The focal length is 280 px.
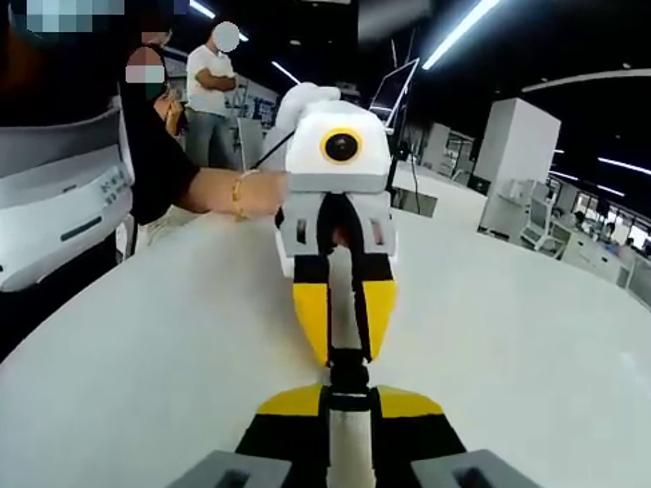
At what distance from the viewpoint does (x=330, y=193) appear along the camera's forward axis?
8.42 inches

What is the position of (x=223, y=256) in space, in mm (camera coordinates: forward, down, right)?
(275, 11, -103)

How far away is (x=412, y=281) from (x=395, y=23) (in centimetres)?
100.1

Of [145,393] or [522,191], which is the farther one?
[522,191]

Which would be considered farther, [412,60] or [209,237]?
[412,60]

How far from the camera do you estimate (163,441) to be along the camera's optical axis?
0.304 ft

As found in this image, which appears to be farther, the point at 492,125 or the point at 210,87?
the point at 492,125

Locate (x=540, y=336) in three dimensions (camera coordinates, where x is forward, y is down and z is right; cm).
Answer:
(23.4, 9.9, 23.6)

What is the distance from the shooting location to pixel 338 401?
120 mm

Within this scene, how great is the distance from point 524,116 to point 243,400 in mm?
5129

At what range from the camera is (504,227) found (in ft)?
12.682

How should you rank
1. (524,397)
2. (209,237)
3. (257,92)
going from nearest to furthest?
(524,397) → (209,237) → (257,92)

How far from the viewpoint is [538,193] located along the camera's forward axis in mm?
3021

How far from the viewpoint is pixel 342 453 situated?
0.110 meters

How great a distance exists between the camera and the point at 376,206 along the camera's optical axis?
0.207 metres

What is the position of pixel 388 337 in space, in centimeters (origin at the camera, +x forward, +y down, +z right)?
(20.4, 7.1, 4.7)

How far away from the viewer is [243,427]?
0.115 metres

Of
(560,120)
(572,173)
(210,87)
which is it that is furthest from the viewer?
(572,173)

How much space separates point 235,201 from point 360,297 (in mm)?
257

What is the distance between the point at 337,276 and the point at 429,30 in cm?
422.9

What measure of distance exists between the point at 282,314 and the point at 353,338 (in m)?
0.056

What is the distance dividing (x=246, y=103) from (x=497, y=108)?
4910 mm

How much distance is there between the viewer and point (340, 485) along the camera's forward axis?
9.2cm
